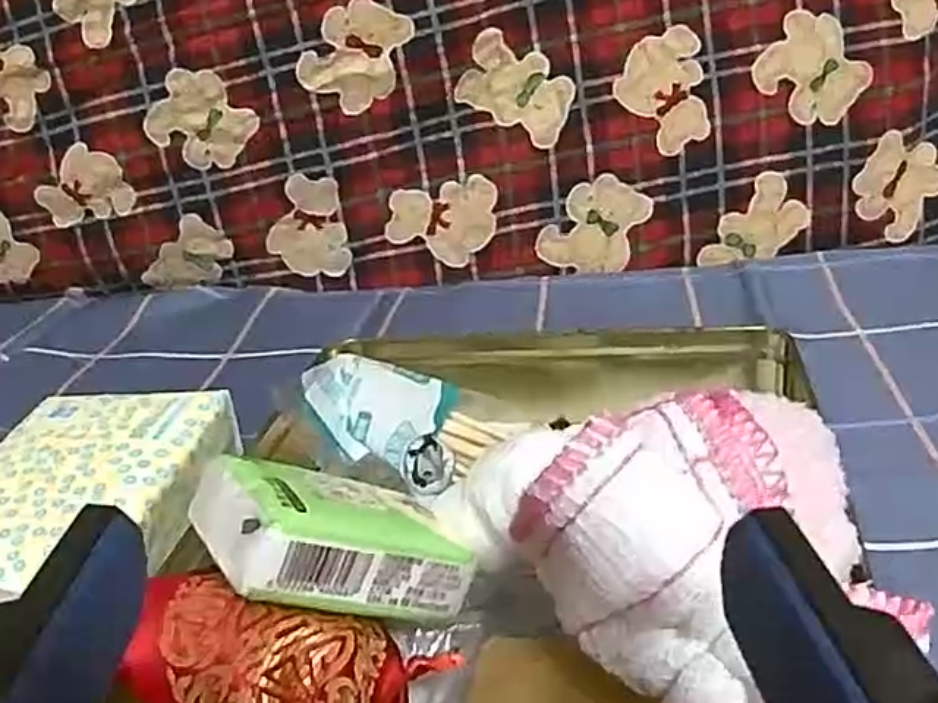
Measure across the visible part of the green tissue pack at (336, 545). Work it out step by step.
Physical size ≈ 8.0 cm
Opposite edges: (188, 514), (473, 574)
Size in the image = √((473 − 188)² + (574 − 514)²) = 291 px
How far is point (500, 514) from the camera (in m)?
0.240
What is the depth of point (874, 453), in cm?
34.2
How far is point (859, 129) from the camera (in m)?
0.516
